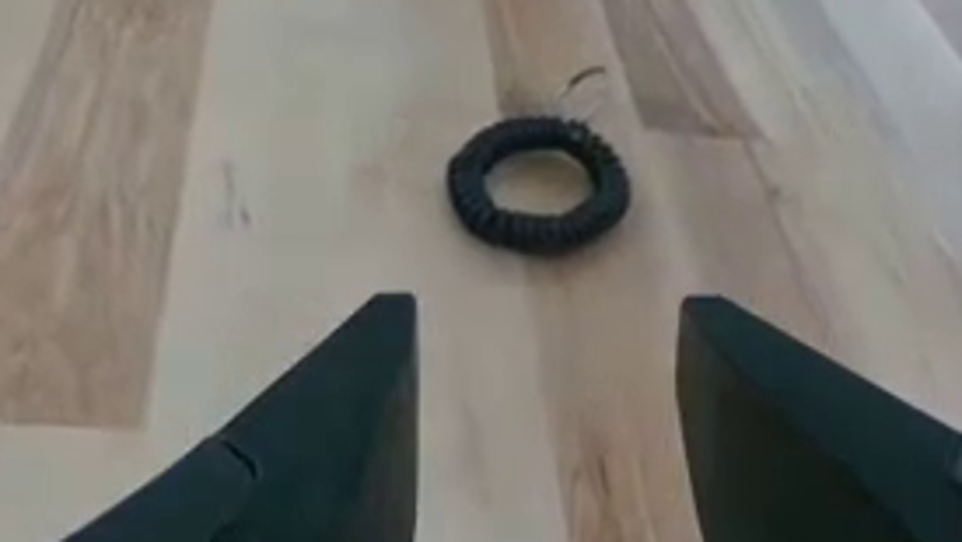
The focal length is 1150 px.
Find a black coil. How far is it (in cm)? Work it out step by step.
Pixel: (519, 232)
Opposite edges: (449, 185), (627, 185)
Size in the image = 627 - 449 = 178 px
True size ~ 4.9 cm
Distance = focal length * true size / size in the image = 1150 * 4.9 / 178 = 31.7 cm
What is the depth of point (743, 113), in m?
0.355
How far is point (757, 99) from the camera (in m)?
0.363
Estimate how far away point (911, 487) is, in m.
0.068
